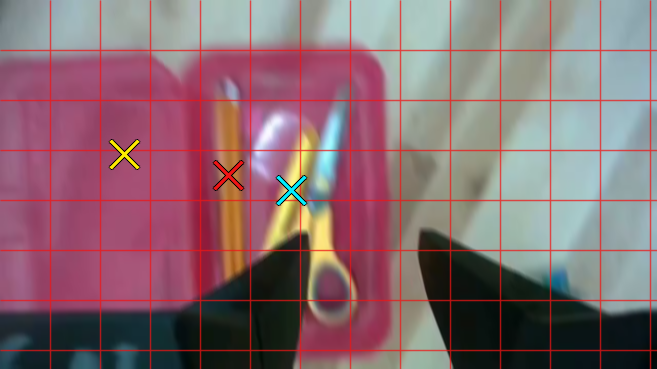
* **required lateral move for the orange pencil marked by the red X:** left
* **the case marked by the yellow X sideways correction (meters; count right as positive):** -0.17
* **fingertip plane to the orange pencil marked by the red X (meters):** 0.15
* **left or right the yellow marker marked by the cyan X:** left
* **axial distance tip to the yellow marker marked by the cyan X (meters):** 0.14
